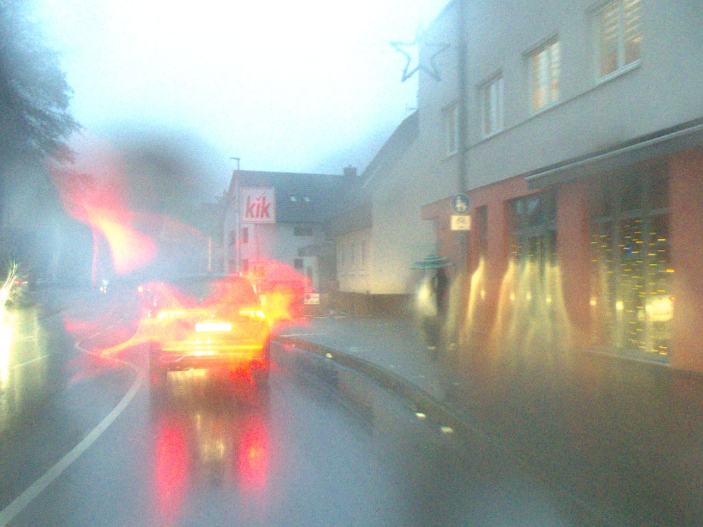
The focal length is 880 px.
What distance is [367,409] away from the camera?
1368 inches

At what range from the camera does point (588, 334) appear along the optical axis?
1550cm

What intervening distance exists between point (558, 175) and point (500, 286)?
4.33 meters

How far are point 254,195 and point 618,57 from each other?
125 feet

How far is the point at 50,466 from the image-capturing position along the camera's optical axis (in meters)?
7.16

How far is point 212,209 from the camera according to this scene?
12.4m

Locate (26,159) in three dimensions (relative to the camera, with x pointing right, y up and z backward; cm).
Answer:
(-1423, 433, -3839)

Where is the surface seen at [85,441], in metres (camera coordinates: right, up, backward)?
(-2.48, -1.59, -8.18)

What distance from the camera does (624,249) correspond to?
572 inches

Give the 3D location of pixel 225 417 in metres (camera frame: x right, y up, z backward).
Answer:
(-1.79, -2.07, -12.39)

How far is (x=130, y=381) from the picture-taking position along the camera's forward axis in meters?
12.3

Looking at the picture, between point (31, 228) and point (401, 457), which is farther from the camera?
point (31, 228)

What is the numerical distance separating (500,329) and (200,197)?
937 centimetres

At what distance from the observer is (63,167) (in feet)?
130

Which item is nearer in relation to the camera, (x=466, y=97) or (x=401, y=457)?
(x=466, y=97)

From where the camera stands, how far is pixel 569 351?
16.0 meters

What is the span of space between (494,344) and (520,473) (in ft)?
44.0

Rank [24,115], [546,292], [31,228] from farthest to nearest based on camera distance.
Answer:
[31,228] → [24,115] → [546,292]

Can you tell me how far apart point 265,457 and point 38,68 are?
32502mm

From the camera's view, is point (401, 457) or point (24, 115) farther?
point (24, 115)

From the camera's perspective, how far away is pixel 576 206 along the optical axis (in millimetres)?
15777

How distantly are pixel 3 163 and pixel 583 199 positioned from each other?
27566 mm

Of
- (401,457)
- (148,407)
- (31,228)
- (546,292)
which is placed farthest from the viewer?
(31,228)
